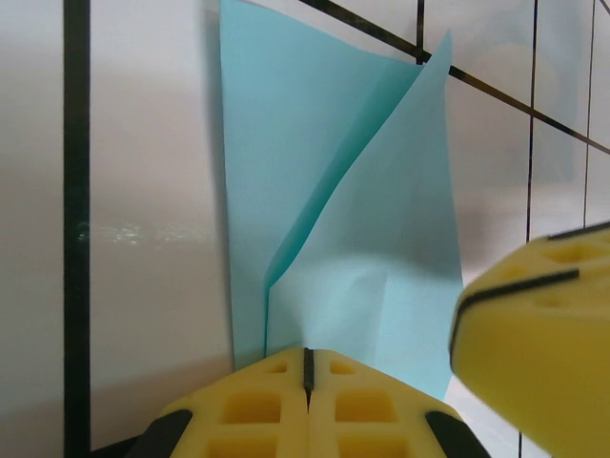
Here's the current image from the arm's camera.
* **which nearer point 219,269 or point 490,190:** point 219,269
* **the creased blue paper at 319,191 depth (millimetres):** 100
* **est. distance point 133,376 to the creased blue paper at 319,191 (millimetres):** 60
